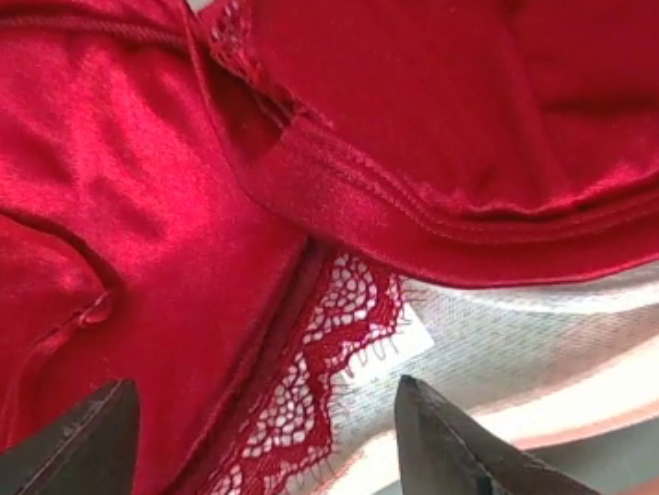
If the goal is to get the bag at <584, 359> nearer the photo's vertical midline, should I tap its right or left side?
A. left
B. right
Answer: B
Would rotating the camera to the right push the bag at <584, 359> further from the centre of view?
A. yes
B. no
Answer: B
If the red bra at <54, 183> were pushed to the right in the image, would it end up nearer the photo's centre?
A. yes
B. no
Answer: A
